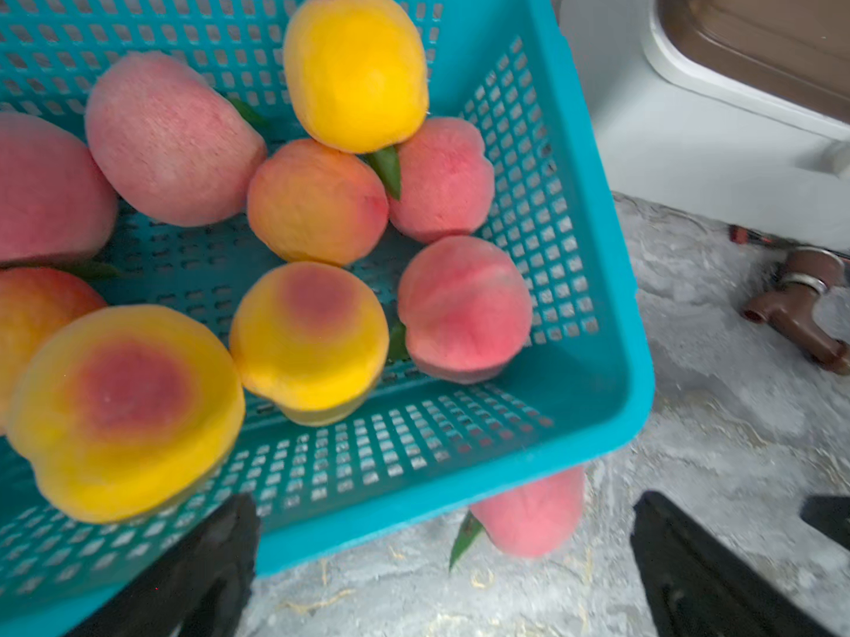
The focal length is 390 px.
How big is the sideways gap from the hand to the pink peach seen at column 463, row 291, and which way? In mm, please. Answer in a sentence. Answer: The left-right offset of the pink peach seen at column 463, row 291 with respect to the end effector is 8 millimetres right.
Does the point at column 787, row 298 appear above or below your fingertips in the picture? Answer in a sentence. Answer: The point at column 787, row 298 appears above the fingertips in the picture.
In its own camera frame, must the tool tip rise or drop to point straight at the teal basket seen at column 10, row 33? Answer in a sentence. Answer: To aim directly at the teal basket, the end effector must shift, in its own camera frame, up.
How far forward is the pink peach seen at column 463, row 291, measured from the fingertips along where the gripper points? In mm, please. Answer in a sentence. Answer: The forward offset of the pink peach seen at column 463, row 291 from the gripper's fingertips along the approach axis is 122 millimetres.
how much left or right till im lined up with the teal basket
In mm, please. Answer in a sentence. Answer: Seen from the wrist camera, the teal basket is offset from the fingertips by 209 millimetres left.
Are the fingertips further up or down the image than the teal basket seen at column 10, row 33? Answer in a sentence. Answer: The fingertips are further down in the image.
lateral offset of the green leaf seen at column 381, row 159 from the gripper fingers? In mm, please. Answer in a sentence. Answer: The horizontal offset in the image from the tool tip to the green leaf seen at column 381, row 159 is 37 millimetres left.
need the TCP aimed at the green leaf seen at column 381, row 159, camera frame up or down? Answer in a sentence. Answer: Going by the hand-eye camera, the hand must shift toward the green leaf seen at column 381, row 159 up.
